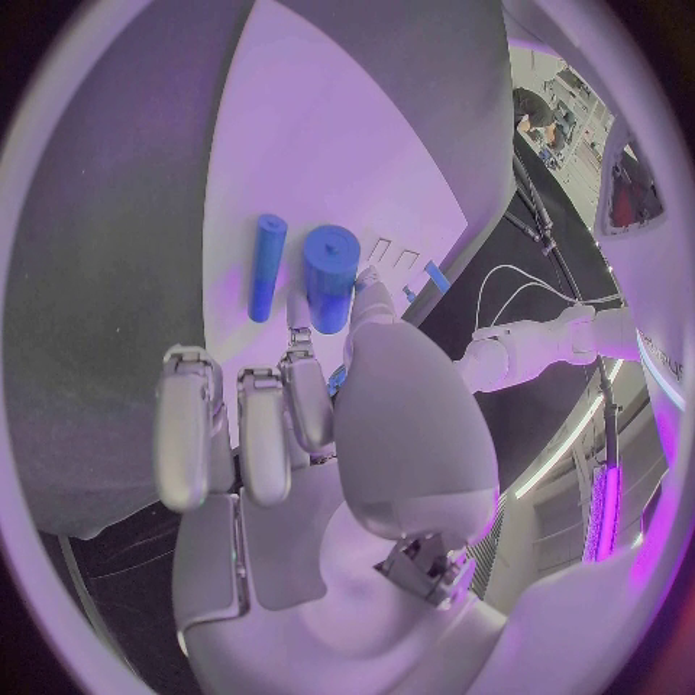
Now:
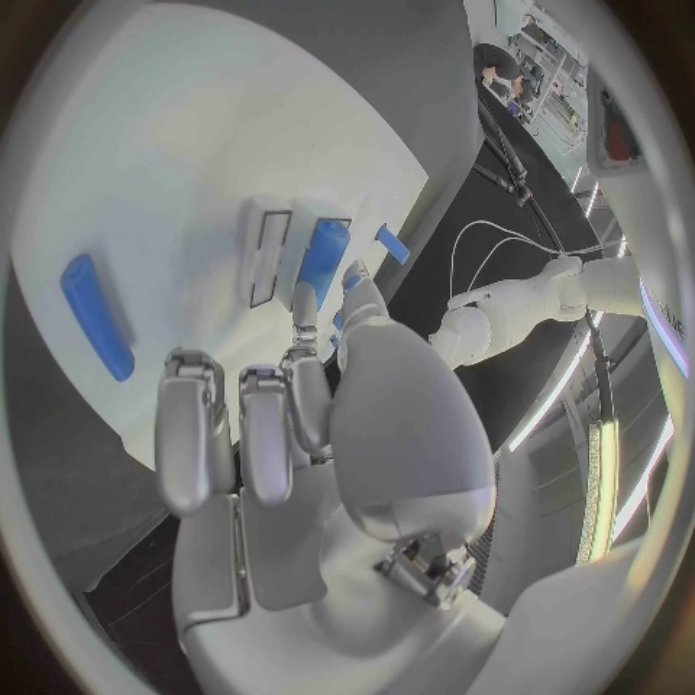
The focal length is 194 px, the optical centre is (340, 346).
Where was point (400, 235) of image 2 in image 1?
[440, 270]
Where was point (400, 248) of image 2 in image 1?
[443, 280]
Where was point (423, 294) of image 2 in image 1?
[449, 327]
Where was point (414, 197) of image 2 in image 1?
[455, 239]
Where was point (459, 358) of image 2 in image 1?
[478, 383]
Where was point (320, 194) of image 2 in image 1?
[401, 230]
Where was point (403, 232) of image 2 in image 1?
[441, 267]
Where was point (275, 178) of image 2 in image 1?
[383, 214]
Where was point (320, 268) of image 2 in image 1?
moved
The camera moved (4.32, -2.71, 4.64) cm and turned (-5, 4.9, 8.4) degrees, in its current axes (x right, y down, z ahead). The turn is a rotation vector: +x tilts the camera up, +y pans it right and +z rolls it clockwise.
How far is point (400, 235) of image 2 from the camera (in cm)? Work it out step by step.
Match in image 1: (440, 270)
Lens distortion: too large to triangulate
Depth by eye ≈ 31.8 cm
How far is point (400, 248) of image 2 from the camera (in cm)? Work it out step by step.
Match in image 1: (443, 280)
Lens distortion: too large to triangulate
Depth by eye ≈ 20.4 cm
